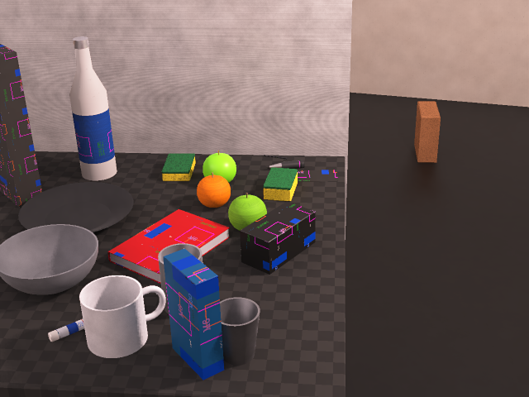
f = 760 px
In the real scene, the spot at column 378, row 169 and the marker at column 289, row 165 are separated by 176 cm, point to point.
Relative to the camera, the marker at column 289, row 165 sits at a depth of 165 cm.
Of the card at column 317, row 176 and the book at column 164, row 235, the camera is closer to the book.
From where the picture was taken, the box at column 194, row 313 is about 102 cm away.
